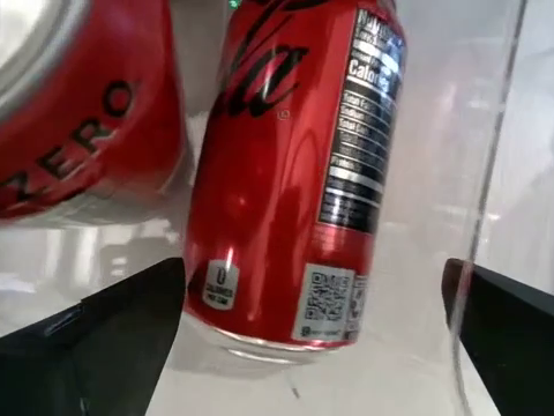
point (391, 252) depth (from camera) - 0.180 meters.
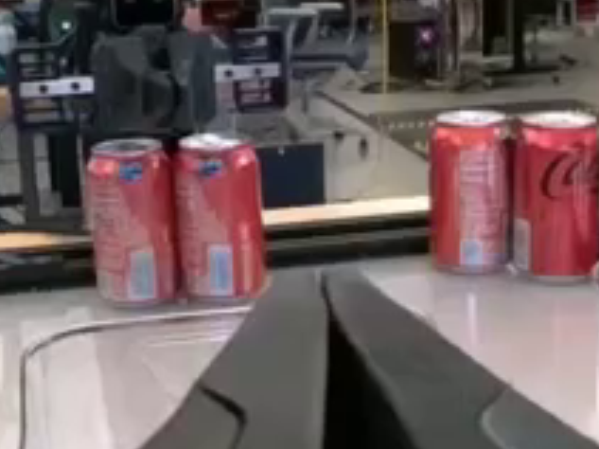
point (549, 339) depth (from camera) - 0.614 meters.
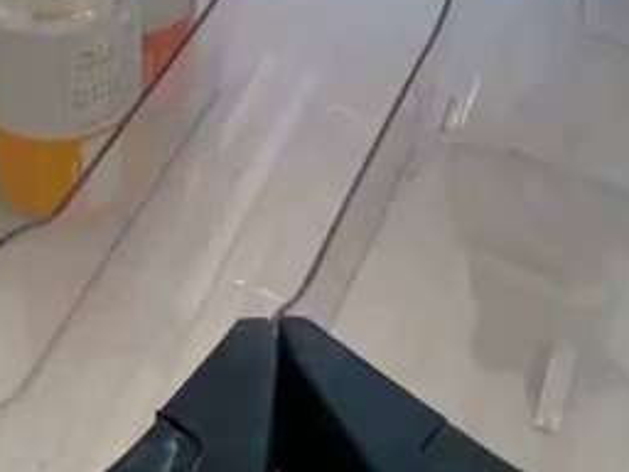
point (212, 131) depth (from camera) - 0.387 meters.
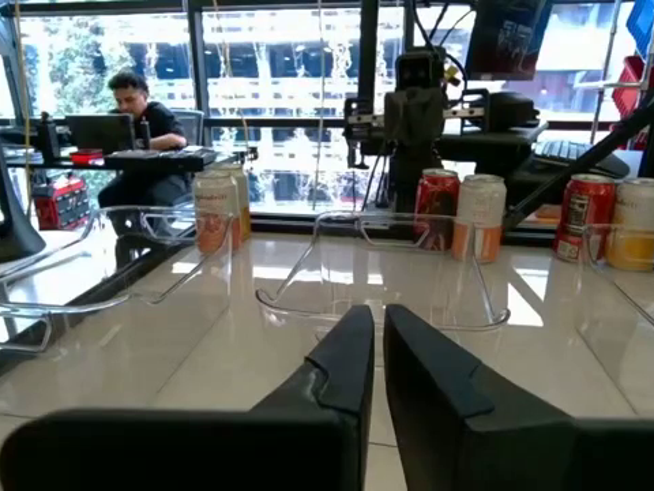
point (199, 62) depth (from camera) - 3.213 meters.
